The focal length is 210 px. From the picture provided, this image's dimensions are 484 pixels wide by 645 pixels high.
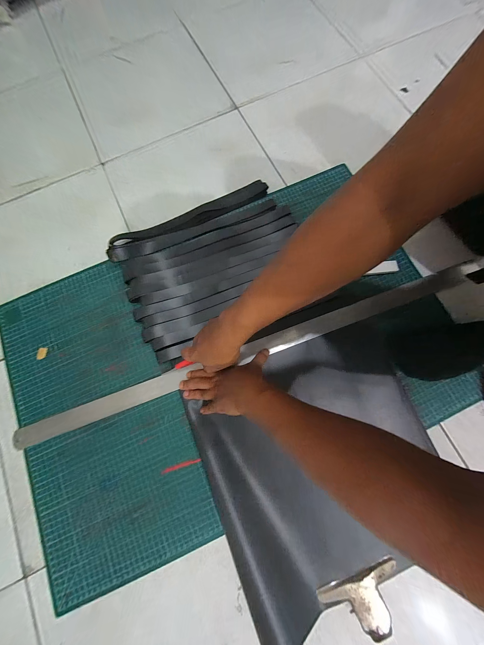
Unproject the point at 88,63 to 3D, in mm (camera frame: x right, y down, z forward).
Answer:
(-456, -772, 612)

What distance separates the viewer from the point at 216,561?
0.358m

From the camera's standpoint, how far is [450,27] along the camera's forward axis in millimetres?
616

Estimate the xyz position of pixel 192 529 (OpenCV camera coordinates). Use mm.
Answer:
(-89, 370, 368)

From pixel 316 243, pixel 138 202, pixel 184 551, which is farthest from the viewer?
pixel 138 202

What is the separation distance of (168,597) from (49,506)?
0.263 m

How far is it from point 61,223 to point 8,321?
0.252m

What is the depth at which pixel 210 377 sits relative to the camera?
379mm

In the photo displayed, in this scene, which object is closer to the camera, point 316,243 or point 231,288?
point 316,243

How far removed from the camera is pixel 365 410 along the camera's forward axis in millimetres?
396

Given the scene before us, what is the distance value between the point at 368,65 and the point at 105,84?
2.664ft

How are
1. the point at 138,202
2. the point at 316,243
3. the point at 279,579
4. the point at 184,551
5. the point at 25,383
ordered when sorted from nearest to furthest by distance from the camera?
the point at 316,243 → the point at 279,579 → the point at 184,551 → the point at 25,383 → the point at 138,202

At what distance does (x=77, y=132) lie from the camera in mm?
629

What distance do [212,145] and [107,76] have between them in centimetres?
47.7

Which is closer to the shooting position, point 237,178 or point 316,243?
point 316,243

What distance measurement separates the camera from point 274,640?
0.302 meters

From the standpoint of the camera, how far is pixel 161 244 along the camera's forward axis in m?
0.479

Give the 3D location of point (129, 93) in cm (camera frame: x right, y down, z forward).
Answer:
(-37.7, -76.6, 68.9)

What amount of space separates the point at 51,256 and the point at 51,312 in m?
0.133

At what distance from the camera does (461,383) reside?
0.408 metres

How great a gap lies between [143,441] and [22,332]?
1.164 ft

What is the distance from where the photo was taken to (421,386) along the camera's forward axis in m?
0.410

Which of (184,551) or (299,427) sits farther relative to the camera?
(184,551)
